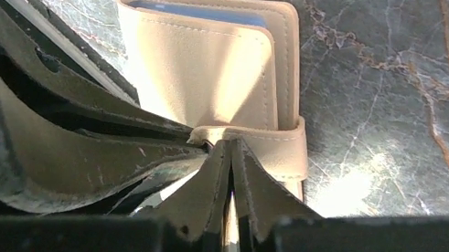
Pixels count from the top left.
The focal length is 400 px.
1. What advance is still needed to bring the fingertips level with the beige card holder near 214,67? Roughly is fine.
Still 2 centimetres.
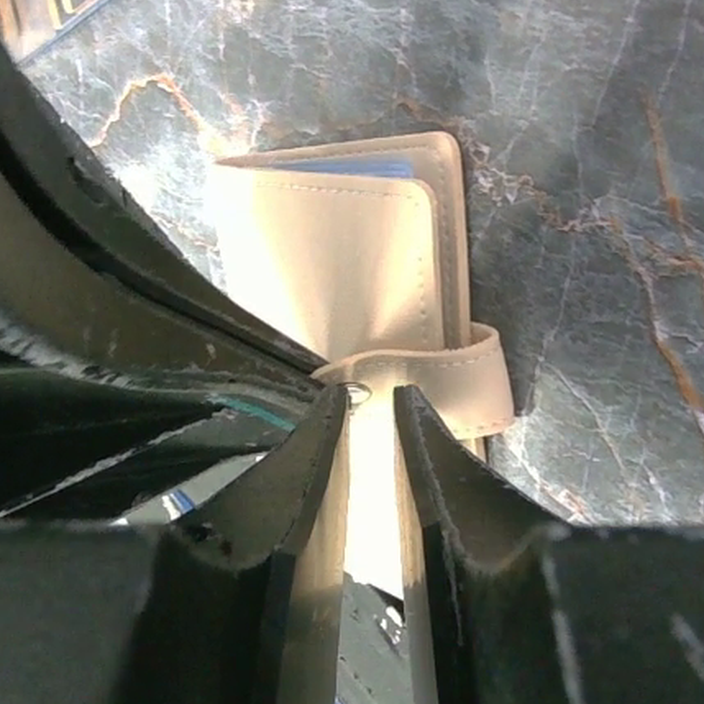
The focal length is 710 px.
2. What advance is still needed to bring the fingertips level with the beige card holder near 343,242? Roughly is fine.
Still 3 centimetres.
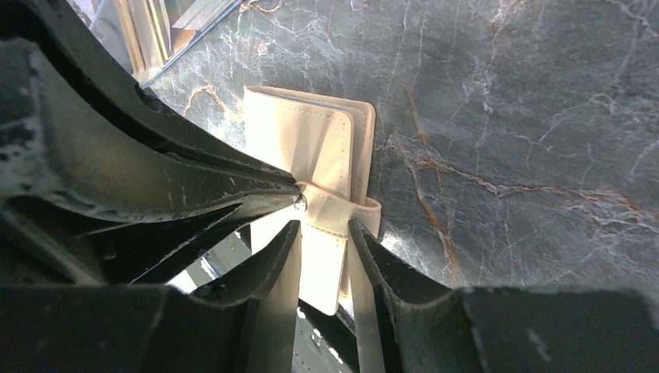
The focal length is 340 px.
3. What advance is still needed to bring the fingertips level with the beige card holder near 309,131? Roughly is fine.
Still 3 centimetres.
